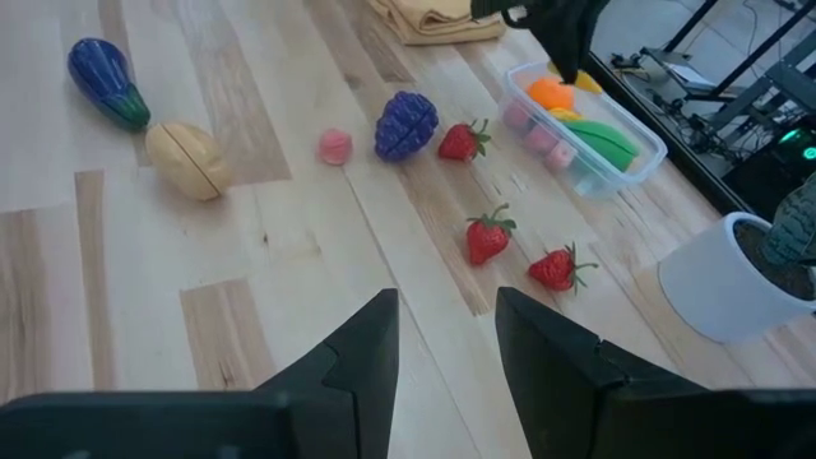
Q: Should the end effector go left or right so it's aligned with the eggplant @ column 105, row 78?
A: Left.
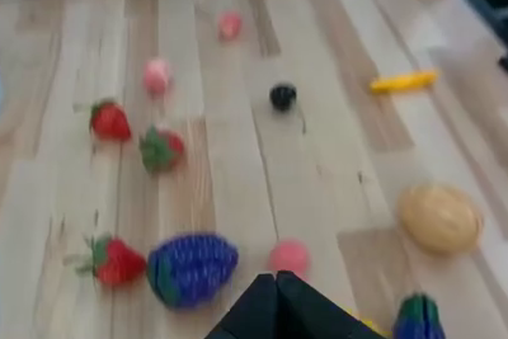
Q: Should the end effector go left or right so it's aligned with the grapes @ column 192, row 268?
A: Left.
